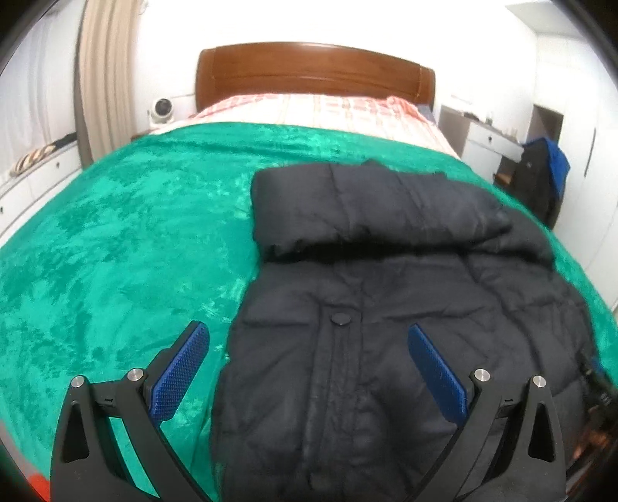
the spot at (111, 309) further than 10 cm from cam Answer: yes
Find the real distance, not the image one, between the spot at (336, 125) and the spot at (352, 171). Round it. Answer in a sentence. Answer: From the spot at (336, 125) to the spot at (352, 171) it is 106 cm.
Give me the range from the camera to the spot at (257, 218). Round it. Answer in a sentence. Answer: Measured from the camera, the spot at (257, 218) is 25 cm away.
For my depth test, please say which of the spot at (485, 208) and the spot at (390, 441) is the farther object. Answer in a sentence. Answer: As for the spot at (485, 208) and the spot at (390, 441), the farther away is the spot at (485, 208).
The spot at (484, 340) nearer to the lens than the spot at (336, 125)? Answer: yes
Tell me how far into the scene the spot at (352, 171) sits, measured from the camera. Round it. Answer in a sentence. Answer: From where the picture was taken, the spot at (352, 171) is about 29 cm away.
